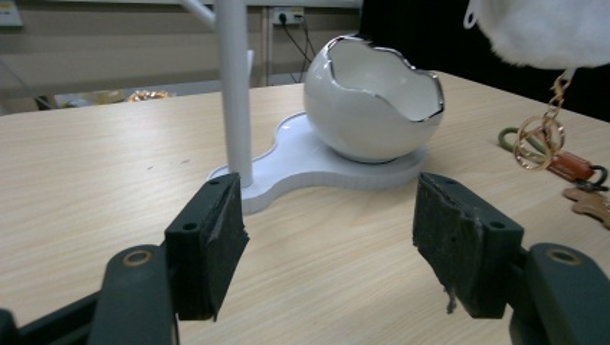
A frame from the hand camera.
Input: Estimate how far from the lens the white bowl @ (373, 98) is.
Output: approx. 0.242 metres
Input: Please work out how wide the white bowl @ (373, 98) is.
Output: approx. 0.124 metres
